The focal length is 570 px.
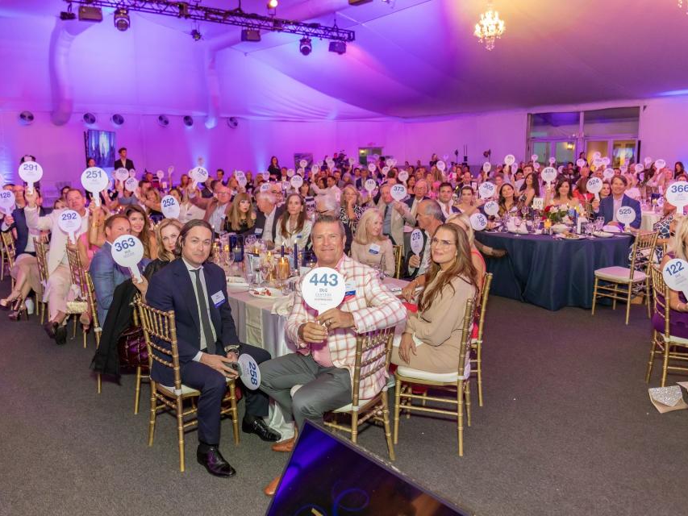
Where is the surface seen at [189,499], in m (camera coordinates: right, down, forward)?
(-0.80, 1.25, 2.96)

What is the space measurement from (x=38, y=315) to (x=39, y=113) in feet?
44.7

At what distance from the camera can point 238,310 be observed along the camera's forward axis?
4.00m

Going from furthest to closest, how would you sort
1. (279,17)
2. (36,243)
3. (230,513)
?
(279,17), (36,243), (230,513)

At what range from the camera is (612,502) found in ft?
9.40

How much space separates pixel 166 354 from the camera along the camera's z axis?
3.25 m

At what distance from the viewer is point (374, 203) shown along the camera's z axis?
980 centimetres

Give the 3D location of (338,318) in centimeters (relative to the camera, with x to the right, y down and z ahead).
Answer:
(-3, 28, 270)

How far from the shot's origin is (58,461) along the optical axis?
3344 mm

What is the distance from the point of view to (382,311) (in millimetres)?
2894

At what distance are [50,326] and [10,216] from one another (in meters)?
2.61

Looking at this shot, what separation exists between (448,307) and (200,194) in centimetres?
783

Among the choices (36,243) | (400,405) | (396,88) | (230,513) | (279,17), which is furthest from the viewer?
(396,88)

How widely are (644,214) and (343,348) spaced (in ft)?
22.8

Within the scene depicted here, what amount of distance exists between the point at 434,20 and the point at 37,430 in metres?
13.6

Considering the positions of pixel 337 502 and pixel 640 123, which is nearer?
pixel 337 502

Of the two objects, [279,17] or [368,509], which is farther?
[279,17]

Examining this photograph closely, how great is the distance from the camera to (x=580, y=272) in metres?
6.29

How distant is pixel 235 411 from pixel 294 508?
7.67 feet

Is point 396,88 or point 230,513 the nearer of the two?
point 230,513

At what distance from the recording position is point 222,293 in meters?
3.44

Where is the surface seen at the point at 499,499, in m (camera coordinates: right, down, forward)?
(0.80, 1.23, 2.91)

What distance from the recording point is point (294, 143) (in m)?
23.4
